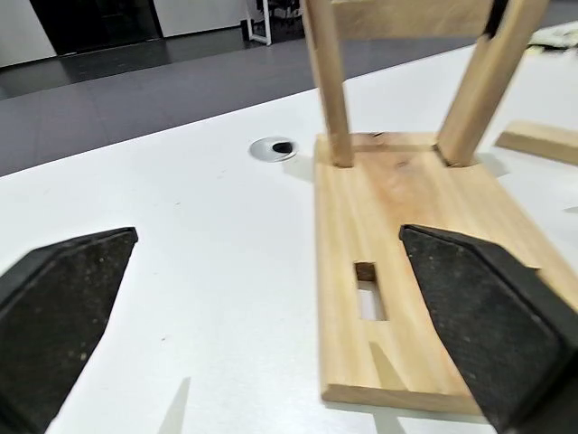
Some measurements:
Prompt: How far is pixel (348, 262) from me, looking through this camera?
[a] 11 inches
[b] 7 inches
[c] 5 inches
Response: [b] 7 inches

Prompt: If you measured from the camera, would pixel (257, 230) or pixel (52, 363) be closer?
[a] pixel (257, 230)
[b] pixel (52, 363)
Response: [b] pixel (52, 363)

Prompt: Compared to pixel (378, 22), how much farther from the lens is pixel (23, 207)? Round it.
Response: 4 inches

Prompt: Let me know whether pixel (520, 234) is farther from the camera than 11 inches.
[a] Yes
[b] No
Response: [b] No

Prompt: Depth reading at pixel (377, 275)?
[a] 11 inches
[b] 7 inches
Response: [b] 7 inches

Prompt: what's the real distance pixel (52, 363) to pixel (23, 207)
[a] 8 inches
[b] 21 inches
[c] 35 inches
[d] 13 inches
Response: [d] 13 inches

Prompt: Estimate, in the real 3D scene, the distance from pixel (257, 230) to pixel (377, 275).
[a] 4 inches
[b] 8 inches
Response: [a] 4 inches

